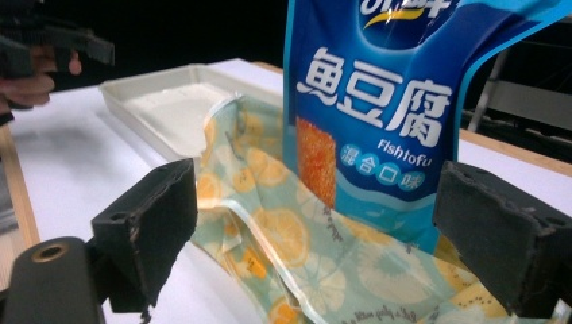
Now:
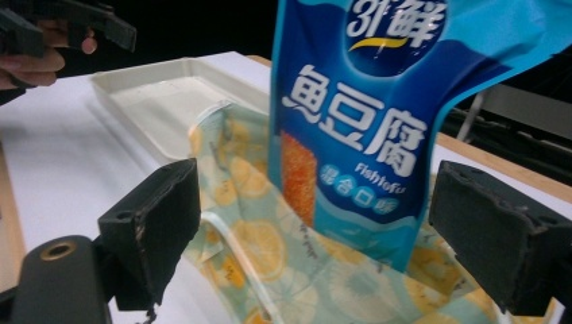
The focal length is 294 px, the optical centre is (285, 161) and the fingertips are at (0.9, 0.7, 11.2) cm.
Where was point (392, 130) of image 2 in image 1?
[414, 102]
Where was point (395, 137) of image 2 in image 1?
[418, 108]
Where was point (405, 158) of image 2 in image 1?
[430, 127]
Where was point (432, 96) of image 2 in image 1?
[455, 61]
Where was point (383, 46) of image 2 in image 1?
[400, 18]
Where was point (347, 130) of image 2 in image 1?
[366, 107]
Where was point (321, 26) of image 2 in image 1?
[334, 6]
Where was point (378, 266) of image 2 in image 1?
[406, 247]
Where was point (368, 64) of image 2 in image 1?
[385, 38]
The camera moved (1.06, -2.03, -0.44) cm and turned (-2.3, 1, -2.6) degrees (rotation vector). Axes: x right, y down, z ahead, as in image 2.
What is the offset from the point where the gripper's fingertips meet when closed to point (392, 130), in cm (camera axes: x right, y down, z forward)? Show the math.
Match in image 1: (414, 102)
Lens distortion: small
With the camera's turn undone = (414, 102) rotated by (2.3, -1, 2.6) degrees = (412, 96)
Parallax in y = 96 − 130 = -34 px
Pixels from centre = 96 − 161 = -65 px
Depth = (focal length × move down − pixels from centre × move ahead) / parallax = (294 × (-2.03) − (-65) × (-0.44)) / (-34) = (-596.82 − 28.6) / (-34) = -625.42 / (-34) = 18.4 cm
Right of the camera = (x − centre x) × depth / focal length = (392 − 285) × 18.4 / 294 = 6.7 cm
Down from the camera = (y − centre y) × depth / focal length = (130 − 161) × 18.4 / 294 = -1.9 cm
Offset = (right, down, depth) − fingertips = (6.7, -1.9, 18.4) − (0.9, 0.7, 11.2) = (5.8, -2.6, 7.2) cm
Is that point where the fingertips would close? no
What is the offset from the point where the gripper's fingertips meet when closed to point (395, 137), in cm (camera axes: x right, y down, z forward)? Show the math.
Match in image 1: (418, 108)
Lens distortion: small
With the camera's turn undone = (418, 108) rotated by (2.3, -1, 2.6) degrees = (415, 102)
Parallax in y = 102 − 137 = -35 px
Pixels from centre = 102 − 161 = -59 px
Depth = (focal length × move down − pixels from centre × move ahead) / parallax = (294 × (-2.03) − (-59) × (-0.44)) / (-35) = (-596.82 − 25.96) / (-35) = -622.78 / (-35) = 17.8 cm
Right of the camera = (x − centre x) × depth / focal length = (395 − 285) × 17.8 / 294 = 6.7 cm
Down from the camera = (y − centre y) × depth / focal length = (137 − 161) × 17.8 / 294 = -1.5 cm
Offset = (right, down, depth) − fingertips = (6.7, -1.5, 17.8) − (0.9, 0.7, 11.2) = (5.8, -2.2, 6.6) cm
Is that point where the fingertips would close? no
